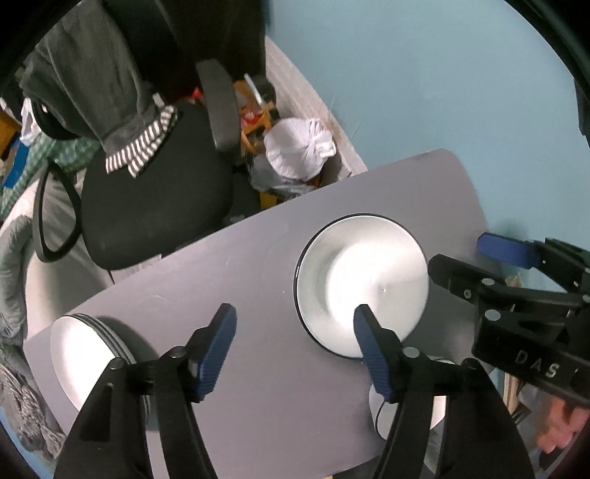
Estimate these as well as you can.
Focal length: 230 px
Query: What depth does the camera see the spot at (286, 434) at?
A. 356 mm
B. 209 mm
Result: B
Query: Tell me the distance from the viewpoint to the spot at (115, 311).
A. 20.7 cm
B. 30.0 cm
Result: A
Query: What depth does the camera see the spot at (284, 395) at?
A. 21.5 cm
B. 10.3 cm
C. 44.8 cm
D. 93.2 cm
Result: A
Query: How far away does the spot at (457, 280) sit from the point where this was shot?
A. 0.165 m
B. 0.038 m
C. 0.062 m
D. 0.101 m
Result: D
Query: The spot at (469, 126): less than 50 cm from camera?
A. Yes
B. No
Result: A
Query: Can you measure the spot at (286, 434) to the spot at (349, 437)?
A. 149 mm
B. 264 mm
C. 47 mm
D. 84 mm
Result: D
